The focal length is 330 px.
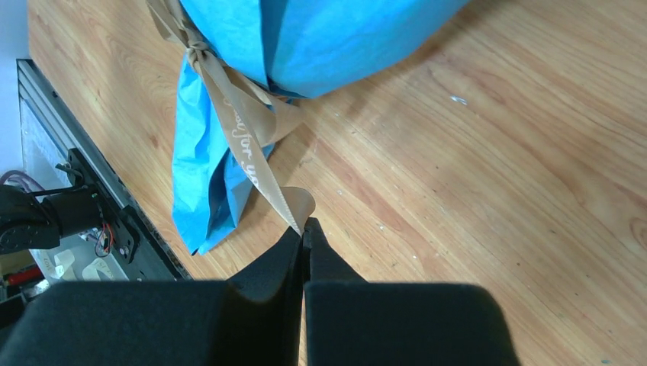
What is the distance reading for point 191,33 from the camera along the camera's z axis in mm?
192

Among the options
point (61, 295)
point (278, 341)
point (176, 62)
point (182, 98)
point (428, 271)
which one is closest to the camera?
point (61, 295)

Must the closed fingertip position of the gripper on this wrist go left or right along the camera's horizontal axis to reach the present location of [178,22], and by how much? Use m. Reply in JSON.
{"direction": "left", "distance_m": 0.081}

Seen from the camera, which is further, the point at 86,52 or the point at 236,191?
the point at 86,52

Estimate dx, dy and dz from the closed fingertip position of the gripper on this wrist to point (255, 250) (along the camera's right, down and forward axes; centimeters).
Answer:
(-5.7, 4.8, 17.1)

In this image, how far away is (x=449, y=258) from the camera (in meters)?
0.21

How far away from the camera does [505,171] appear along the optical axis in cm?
17.7

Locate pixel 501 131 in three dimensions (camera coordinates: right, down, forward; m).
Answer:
(0.096, -0.026, 0.173)

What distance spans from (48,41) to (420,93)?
0.56 meters

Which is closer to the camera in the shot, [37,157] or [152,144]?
[152,144]

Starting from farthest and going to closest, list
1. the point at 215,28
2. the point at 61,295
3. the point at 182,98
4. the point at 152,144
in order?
the point at 152,144 > the point at 182,98 > the point at 215,28 > the point at 61,295

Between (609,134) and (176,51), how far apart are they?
1.090ft

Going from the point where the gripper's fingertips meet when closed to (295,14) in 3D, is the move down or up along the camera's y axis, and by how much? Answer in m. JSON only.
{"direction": "up", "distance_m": 0.091}

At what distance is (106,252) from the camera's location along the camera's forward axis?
0.52m

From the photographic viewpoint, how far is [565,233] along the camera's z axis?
0.17m

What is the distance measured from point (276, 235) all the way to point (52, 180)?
0.57 metres

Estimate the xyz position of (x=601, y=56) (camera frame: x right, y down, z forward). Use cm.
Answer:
(12.4, -5.5, 14.4)

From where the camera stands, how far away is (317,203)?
0.26 m

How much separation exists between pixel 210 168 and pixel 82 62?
318mm

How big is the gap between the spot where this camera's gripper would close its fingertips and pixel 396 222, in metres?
0.10

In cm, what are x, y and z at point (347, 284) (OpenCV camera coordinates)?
(0.3, 1.1, 3.4)

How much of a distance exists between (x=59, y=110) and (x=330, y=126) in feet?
1.72

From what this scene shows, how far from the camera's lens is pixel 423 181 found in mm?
205

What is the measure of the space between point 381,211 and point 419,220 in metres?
0.03

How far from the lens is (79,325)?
0.03 metres

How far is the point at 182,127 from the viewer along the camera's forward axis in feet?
0.92
